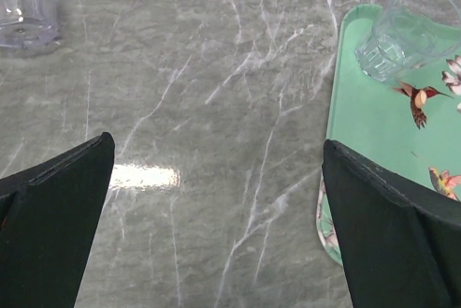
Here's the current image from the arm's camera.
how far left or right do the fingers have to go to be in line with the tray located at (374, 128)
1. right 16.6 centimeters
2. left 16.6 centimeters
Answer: 1. right 16.6 centimeters
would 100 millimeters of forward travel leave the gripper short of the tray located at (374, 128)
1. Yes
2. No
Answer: 1. Yes
